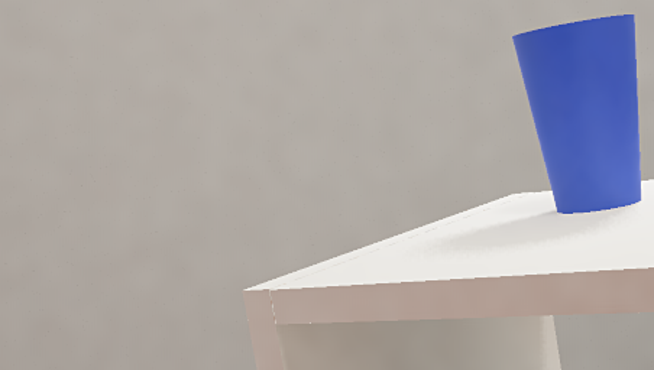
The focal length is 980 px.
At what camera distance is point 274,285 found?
48.2 centimetres

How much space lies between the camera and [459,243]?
51.7 cm

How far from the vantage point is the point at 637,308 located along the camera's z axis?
365 millimetres

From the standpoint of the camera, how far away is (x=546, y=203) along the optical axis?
635 mm

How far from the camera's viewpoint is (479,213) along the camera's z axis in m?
0.645
